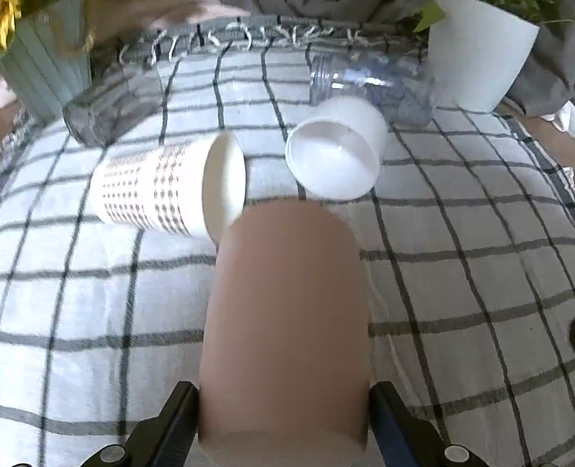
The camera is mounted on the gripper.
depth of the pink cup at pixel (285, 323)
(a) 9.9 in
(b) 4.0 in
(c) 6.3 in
(b)
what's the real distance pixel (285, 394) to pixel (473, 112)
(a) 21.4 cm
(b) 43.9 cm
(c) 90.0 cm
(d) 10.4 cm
(b)
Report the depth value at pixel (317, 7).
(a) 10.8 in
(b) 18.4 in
(b)
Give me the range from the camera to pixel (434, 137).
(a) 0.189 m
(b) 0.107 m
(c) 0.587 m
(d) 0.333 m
(d)
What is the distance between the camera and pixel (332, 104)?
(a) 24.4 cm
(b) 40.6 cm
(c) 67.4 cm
(a)
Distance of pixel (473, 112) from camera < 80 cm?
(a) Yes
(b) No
(a)
